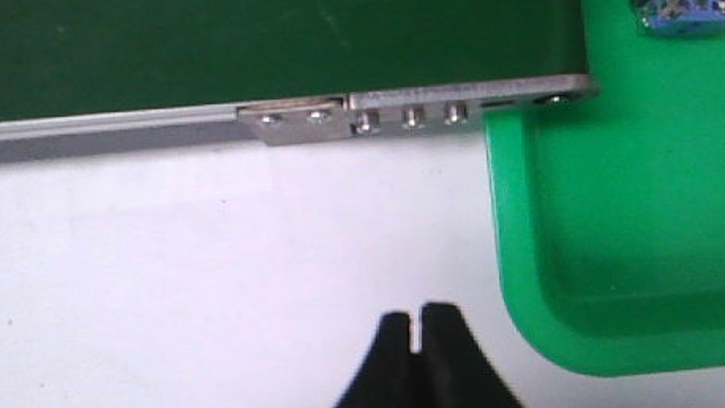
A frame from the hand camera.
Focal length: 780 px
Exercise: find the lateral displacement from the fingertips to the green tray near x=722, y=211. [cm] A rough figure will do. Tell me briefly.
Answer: Taken left-right from the claw, the green tray near x=722, y=211 is located 12cm right.
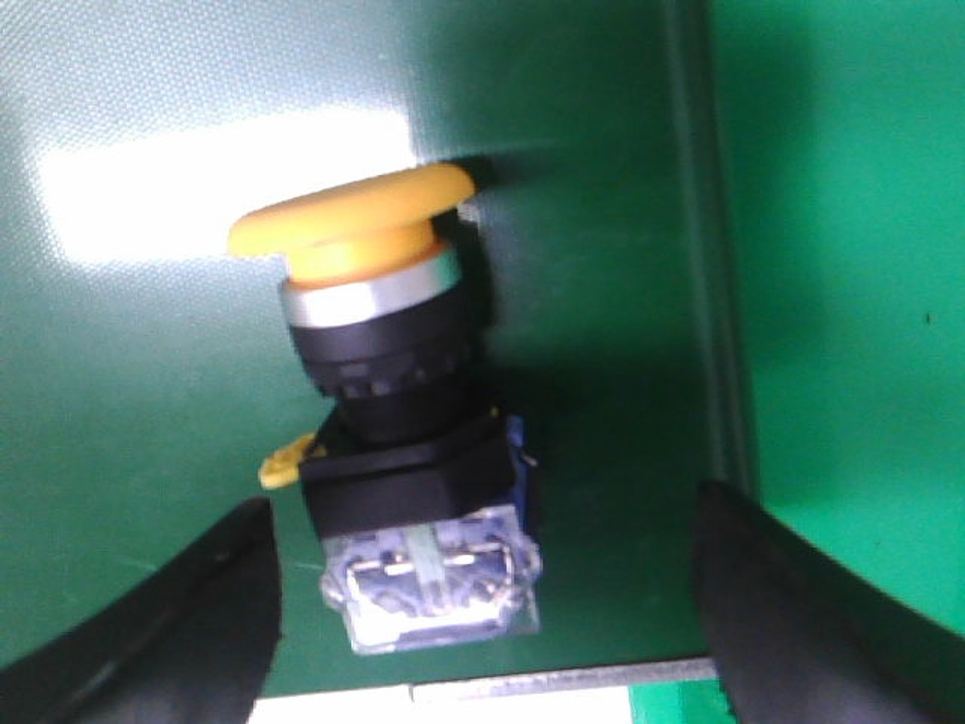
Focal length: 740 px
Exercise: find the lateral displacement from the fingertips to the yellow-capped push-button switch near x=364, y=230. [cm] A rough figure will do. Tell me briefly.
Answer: Taken left-right from the claw, the yellow-capped push-button switch near x=364, y=230 is located 2cm left.
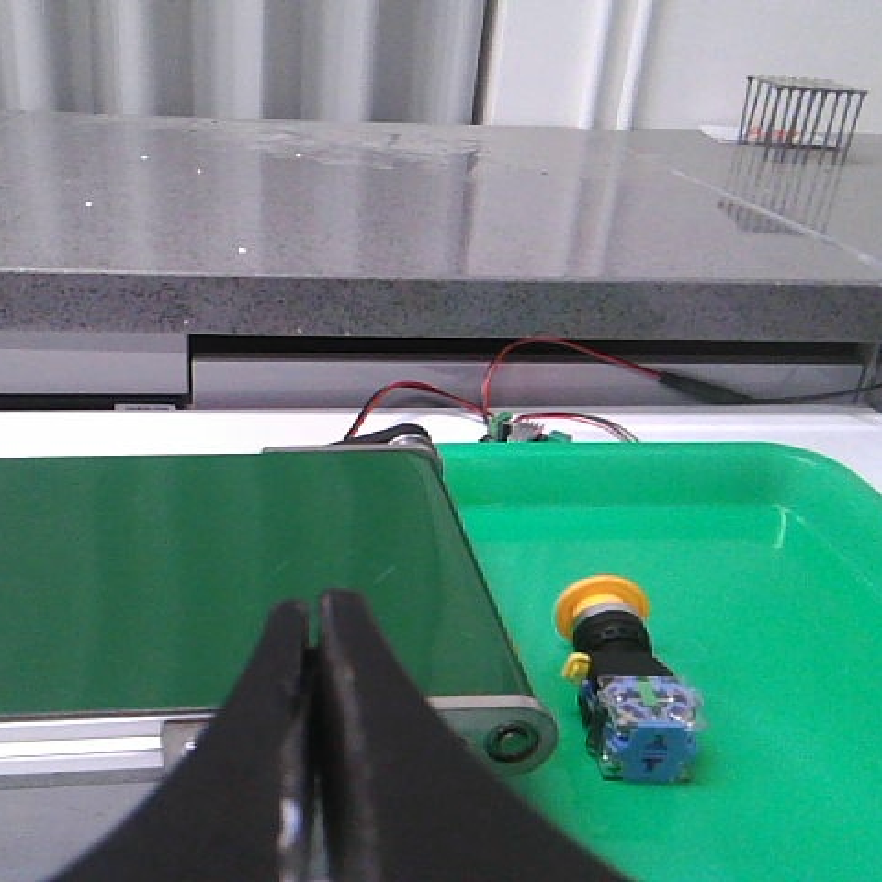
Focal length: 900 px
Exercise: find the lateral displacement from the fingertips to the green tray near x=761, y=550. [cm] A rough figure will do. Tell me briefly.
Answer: Taken left-right from the claw, the green tray near x=761, y=550 is located 22cm right.
